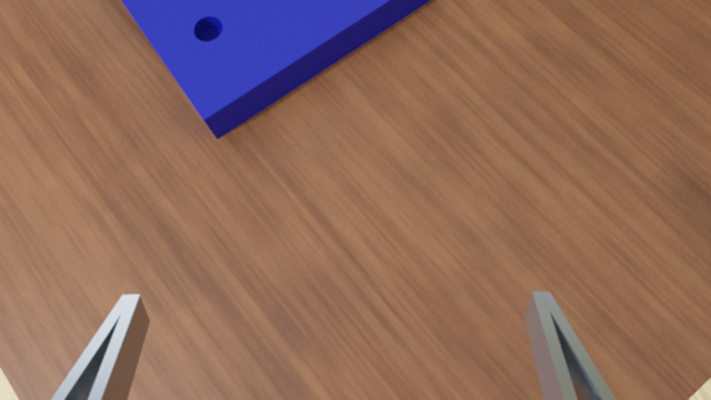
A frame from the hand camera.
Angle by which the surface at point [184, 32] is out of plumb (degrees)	90°
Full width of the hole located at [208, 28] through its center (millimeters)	17 mm
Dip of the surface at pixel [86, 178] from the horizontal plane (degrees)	0°
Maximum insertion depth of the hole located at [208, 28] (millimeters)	11 mm
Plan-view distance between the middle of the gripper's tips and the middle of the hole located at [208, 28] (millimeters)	201 mm
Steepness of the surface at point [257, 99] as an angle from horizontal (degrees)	90°
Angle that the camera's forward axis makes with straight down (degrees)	19°
